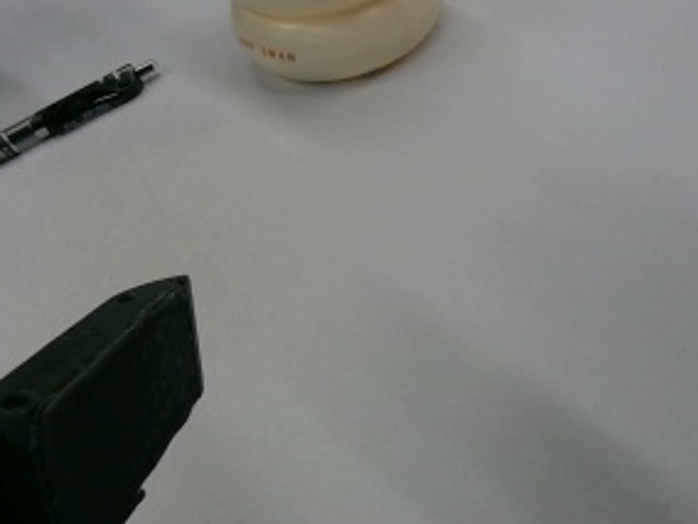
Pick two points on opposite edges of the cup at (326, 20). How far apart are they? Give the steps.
True size ≈ 9.0 cm
Opposite edges: (234, 20), (436, 20)
Size in the image = 436 − 234 = 202 px
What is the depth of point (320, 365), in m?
0.16
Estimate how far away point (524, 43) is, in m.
0.24
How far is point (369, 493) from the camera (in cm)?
13.8
